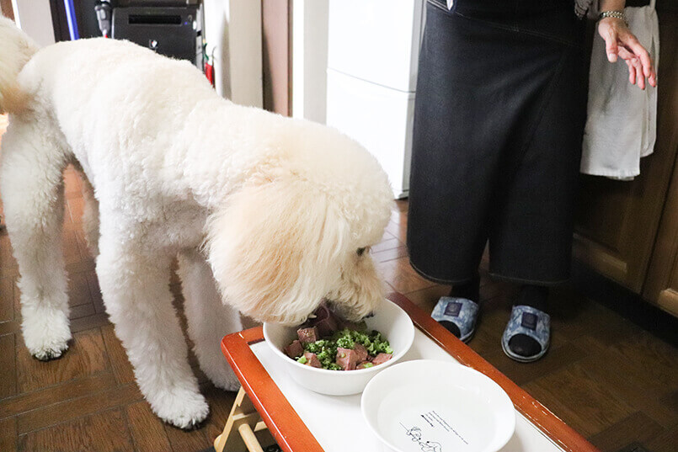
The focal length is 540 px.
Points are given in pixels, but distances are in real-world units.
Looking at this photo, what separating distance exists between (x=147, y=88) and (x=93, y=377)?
78cm

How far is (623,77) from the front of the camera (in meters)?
1.33

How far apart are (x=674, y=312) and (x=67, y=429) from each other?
1525mm

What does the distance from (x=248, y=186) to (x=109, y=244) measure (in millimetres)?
433

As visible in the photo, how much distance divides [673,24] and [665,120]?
0.23 meters

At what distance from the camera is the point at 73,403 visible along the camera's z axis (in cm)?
129

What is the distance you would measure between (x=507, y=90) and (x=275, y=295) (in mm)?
852

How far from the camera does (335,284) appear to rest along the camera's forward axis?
0.84m

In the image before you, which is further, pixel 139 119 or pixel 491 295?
pixel 491 295

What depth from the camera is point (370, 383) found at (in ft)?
2.64

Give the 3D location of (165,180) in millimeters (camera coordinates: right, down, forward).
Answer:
(-302, -79, 949)

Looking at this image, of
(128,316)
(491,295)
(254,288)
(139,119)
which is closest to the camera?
(254,288)

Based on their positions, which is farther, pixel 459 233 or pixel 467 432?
pixel 459 233

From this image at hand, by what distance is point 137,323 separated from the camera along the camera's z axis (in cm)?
116

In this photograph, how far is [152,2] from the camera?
3342mm

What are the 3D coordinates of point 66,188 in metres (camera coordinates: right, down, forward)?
(-1.25, -0.17, 2.51)

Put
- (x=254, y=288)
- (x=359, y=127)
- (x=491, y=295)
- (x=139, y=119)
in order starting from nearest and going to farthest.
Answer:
(x=254, y=288), (x=139, y=119), (x=491, y=295), (x=359, y=127)

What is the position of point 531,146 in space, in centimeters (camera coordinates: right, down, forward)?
(48, -20, 137)

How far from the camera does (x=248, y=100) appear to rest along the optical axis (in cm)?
324

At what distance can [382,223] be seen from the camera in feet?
2.81

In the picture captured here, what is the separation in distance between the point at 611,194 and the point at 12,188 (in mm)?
1592

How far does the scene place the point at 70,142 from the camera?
1.20 m

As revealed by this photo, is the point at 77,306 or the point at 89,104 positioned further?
the point at 77,306
